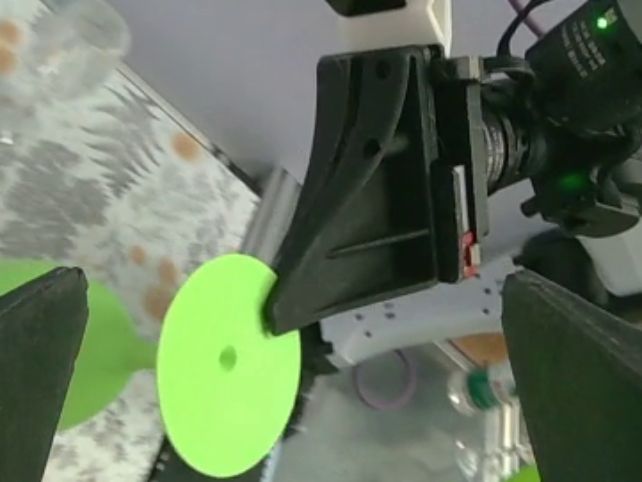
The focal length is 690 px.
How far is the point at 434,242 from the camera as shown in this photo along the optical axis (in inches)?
11.71

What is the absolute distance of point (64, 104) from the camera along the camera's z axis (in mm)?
742

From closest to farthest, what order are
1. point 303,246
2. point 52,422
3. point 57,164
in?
point 52,422 → point 303,246 → point 57,164

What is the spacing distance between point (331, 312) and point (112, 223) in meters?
0.51

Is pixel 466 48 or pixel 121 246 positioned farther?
pixel 466 48

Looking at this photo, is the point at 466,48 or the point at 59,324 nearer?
the point at 59,324

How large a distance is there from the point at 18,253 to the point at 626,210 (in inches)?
20.36

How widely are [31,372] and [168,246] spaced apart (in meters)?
0.67

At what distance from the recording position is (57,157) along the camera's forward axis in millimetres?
710

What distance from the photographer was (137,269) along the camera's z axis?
0.73 meters

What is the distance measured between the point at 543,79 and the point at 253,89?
60.2 centimetres

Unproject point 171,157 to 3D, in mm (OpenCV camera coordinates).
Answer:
(-180, -101, 828)

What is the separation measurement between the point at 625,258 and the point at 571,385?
445 millimetres

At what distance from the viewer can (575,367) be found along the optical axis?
4.39 inches

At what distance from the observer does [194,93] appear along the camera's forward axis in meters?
0.91

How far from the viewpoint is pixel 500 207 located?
855mm

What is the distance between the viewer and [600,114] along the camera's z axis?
323mm

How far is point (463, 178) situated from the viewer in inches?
11.55

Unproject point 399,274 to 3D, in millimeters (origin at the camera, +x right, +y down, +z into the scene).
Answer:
(34, 14, 303)

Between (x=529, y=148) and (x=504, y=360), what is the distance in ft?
2.42

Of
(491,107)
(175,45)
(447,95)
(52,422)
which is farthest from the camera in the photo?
(175,45)

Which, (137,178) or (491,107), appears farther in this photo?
(137,178)

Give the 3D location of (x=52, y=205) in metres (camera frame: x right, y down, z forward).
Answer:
(-0.268, -0.036, 0.684)
